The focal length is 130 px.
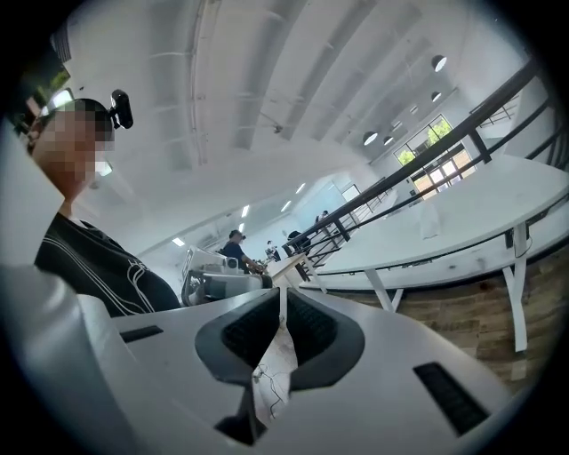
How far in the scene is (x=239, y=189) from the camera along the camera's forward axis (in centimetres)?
336.9

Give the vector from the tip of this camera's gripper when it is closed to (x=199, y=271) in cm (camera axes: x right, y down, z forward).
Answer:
(-12.4, 1.7, 7.6)

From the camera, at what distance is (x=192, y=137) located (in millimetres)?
2083

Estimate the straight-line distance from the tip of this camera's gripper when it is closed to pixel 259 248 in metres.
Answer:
6.74

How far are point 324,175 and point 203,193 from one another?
421.9cm

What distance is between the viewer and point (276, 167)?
403.0cm

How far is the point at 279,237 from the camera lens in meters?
6.78

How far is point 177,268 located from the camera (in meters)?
6.24

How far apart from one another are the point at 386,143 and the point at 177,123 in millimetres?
8059

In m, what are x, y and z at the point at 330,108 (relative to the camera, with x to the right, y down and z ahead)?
(1.610, -4.106, 3.665)

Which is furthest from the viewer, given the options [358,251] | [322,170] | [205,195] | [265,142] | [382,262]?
[322,170]

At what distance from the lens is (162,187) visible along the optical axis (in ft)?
7.89

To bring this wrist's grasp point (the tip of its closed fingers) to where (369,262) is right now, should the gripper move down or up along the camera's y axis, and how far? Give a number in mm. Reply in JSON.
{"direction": "down", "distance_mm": 138}

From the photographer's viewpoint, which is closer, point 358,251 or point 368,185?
point 358,251

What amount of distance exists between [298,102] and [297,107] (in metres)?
0.26

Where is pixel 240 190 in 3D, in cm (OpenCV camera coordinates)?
(-115.0, -93.6, 337.5)

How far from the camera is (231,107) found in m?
2.19

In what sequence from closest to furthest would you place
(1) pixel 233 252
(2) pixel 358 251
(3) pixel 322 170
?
1. (2) pixel 358 251
2. (1) pixel 233 252
3. (3) pixel 322 170

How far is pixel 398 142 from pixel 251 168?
781.3 cm

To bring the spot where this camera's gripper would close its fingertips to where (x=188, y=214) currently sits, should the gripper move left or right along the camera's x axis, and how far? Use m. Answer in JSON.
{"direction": "left", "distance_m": 2.159}

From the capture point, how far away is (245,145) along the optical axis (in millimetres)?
3439

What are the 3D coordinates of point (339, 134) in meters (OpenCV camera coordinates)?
(2.493, -4.159, 5.148)

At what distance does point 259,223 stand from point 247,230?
2.318ft

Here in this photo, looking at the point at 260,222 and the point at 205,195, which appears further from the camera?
the point at 260,222

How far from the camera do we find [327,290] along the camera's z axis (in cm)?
216.5

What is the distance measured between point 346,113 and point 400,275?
18.822ft

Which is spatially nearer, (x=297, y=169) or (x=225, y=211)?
(x=225, y=211)
